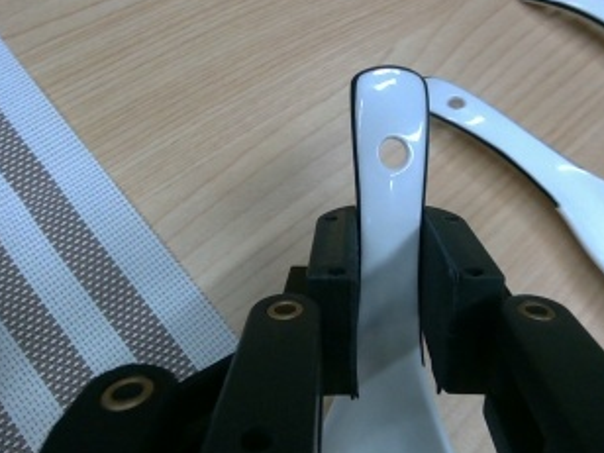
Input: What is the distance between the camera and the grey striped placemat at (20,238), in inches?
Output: 5.7 inches
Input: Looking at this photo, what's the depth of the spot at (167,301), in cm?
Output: 13.7 centimeters
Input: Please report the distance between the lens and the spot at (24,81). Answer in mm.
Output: 164 millimeters
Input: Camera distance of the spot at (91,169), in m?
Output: 0.152 meters
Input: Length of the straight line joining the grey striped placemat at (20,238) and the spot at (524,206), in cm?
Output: 16.9 centimeters
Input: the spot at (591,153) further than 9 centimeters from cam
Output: yes
